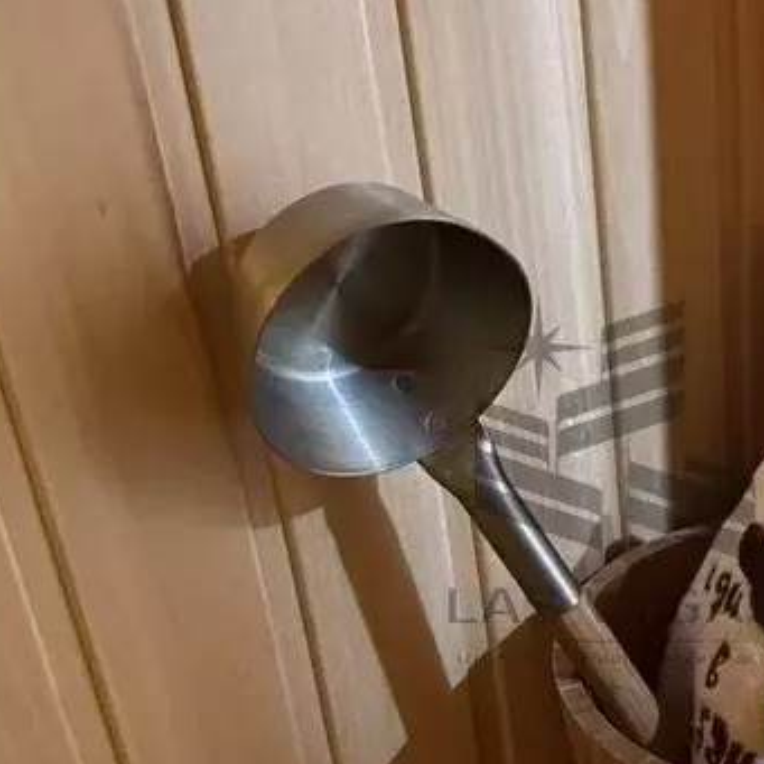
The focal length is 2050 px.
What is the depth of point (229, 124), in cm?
92.6
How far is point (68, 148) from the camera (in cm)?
89.0
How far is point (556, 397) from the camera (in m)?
1.092
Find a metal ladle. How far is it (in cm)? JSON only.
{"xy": [413, 379], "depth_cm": 99.5}
